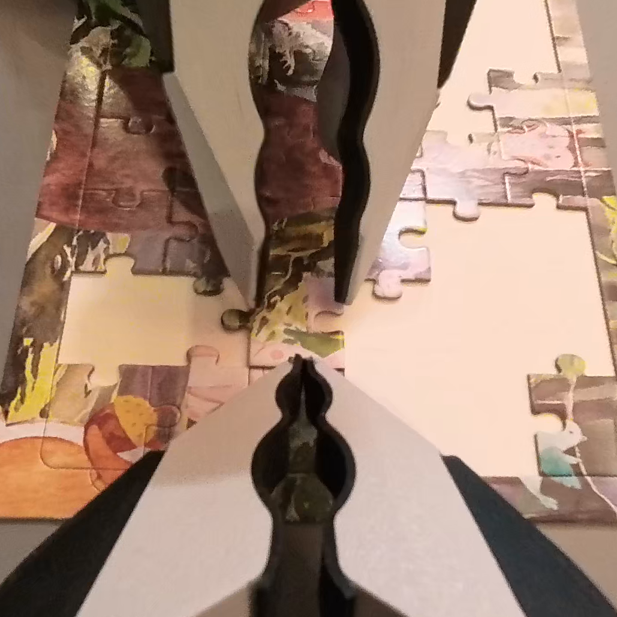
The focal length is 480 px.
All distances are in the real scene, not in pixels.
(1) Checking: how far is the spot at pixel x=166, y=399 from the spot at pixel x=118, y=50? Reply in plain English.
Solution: 0.152 m
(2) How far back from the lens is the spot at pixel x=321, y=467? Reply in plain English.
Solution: Approximately 0.109 m.
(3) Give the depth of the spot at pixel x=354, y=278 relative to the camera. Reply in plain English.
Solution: Its depth is about 0.161 m.
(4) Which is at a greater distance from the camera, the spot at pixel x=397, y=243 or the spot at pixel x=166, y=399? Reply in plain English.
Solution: That would be the spot at pixel x=397, y=243.
